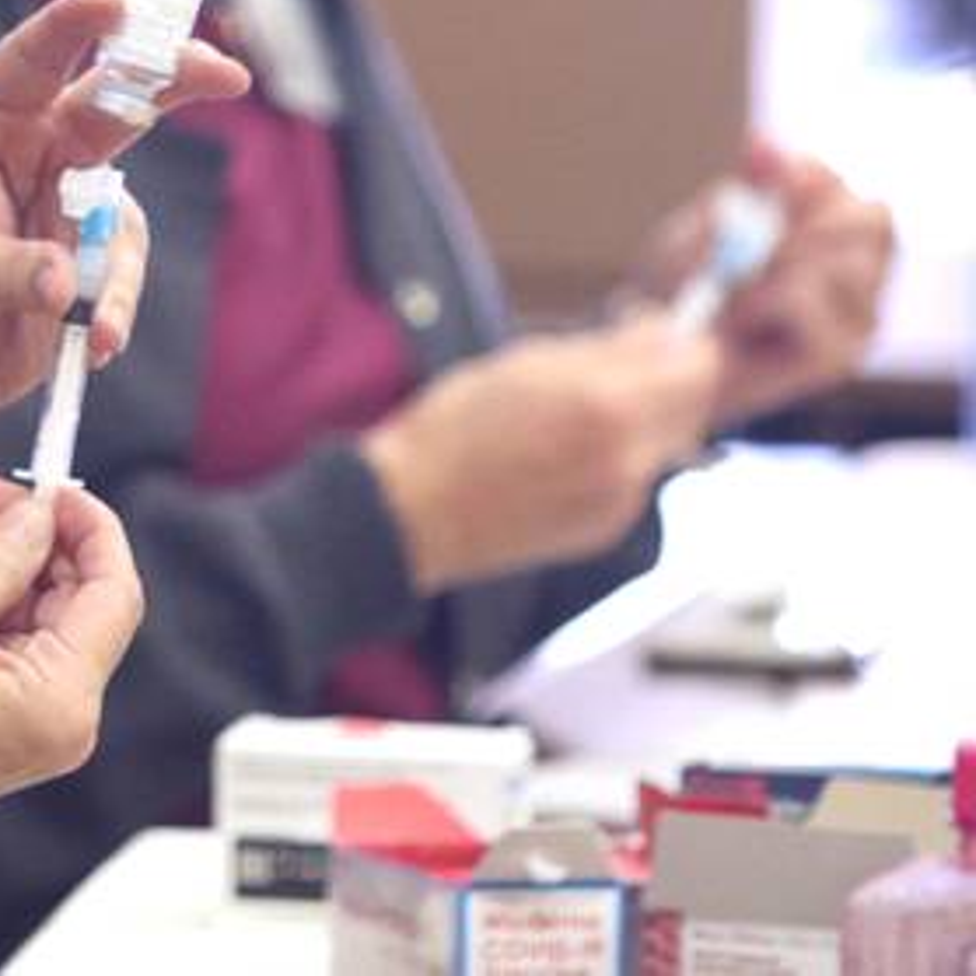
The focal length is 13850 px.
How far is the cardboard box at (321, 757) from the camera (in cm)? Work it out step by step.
Opposite edges: (211, 800), (524, 812)
Physical span ≈ 9.4 cm
Span in the image = √((524 - 211)² + (812 - 800)²) = 313 px
Distance from the camera = focal length × physical span / span in the image = 13850 × 9.4 / 313 = 415.9 cm
